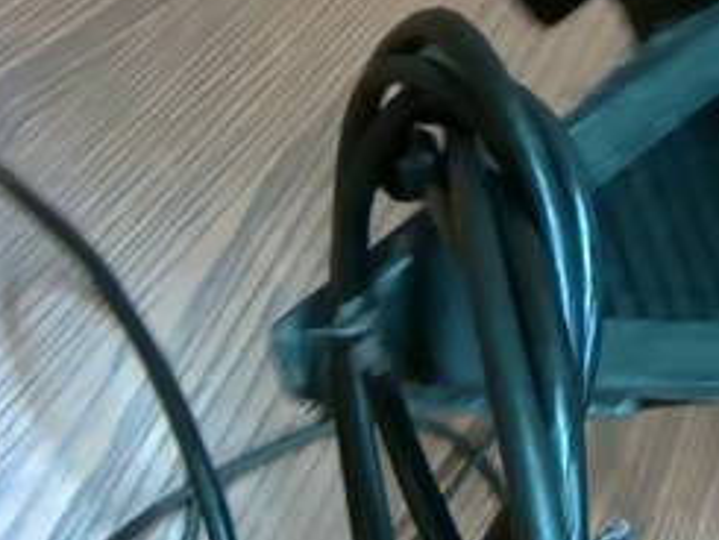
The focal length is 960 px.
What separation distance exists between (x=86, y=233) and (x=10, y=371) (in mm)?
58

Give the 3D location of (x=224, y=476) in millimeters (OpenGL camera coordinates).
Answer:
(-45, -74, -361)

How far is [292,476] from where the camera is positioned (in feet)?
1.197

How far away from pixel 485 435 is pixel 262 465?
8.6cm

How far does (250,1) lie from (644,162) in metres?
0.340

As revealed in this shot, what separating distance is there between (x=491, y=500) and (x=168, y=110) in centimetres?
20.6

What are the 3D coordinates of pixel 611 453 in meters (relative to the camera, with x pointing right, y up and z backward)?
(0.106, -0.077, -0.391)

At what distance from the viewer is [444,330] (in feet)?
0.414

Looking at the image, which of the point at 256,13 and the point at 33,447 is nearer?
the point at 33,447

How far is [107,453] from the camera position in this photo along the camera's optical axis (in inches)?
14.12

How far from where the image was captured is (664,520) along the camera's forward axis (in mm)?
382

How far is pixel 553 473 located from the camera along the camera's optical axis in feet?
0.268

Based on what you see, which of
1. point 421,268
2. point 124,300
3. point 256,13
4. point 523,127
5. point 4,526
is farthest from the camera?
point 256,13

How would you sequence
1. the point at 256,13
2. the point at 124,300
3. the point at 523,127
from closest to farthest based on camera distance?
1. the point at 523,127
2. the point at 124,300
3. the point at 256,13

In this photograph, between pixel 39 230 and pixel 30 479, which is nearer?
pixel 30 479

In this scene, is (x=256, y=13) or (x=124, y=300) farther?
(x=256, y=13)

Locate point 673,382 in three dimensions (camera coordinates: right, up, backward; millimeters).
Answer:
(44, -16, -129)

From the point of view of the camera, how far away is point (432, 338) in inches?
5.03

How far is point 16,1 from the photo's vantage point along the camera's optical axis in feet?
1.390

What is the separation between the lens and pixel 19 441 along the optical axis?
355 millimetres

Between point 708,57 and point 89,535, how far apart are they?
280 millimetres

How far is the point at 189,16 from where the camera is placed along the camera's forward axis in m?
0.438

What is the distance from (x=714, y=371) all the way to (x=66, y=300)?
29.1cm
